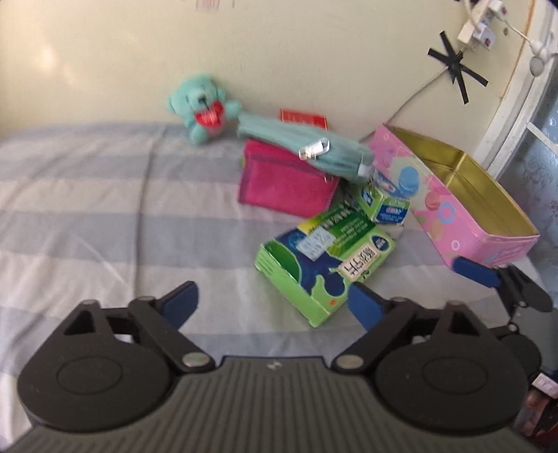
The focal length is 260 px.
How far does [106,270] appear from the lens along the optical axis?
18.5 cm

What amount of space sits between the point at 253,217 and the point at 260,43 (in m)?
0.28

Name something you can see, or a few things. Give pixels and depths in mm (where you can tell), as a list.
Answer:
- teal zip pouch (307,146): 227 mm
- small green-and-blue box (383,204): 238 mm
- big green box (324,268): 204 mm
- magenta pouch (286,181): 256 mm
- teal bear (202,108): 330 mm
- power strip (478,27)

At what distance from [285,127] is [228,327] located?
7.81 inches

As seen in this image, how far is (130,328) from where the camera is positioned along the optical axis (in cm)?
7.8

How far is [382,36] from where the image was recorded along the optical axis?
0.33 m

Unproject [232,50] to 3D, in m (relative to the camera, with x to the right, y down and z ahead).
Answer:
(-0.062, -0.267, 0.331)

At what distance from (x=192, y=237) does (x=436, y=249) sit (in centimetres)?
29.9

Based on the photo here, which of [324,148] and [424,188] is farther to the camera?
[424,188]

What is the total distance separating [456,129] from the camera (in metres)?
0.50

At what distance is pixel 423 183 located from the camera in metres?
0.32

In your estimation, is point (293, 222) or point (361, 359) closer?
point (361, 359)

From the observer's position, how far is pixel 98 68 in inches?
11.47

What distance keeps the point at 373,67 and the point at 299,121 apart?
0.17 meters

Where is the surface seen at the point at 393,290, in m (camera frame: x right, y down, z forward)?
(0.122, 0.065, 0.236)

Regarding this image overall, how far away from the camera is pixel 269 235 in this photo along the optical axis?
0.835ft

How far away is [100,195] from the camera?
0.24 m
